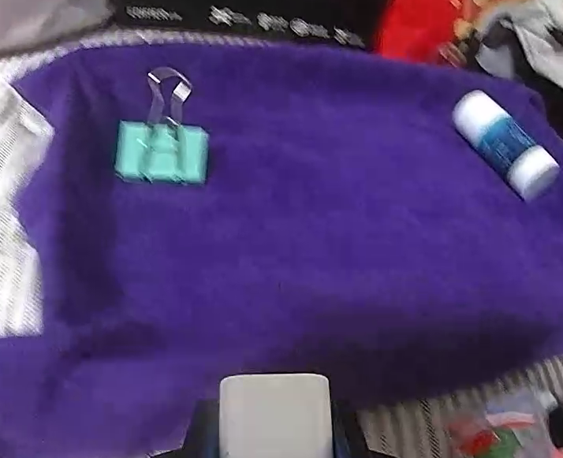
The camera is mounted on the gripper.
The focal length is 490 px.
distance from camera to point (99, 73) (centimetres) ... 25.2
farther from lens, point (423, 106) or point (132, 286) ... point (423, 106)
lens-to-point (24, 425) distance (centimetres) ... 11.9
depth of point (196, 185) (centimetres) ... 23.9
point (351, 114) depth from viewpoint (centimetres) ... 31.4
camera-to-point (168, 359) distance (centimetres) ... 14.0
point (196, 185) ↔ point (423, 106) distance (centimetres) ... 18.5
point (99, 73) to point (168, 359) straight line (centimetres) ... 18.4
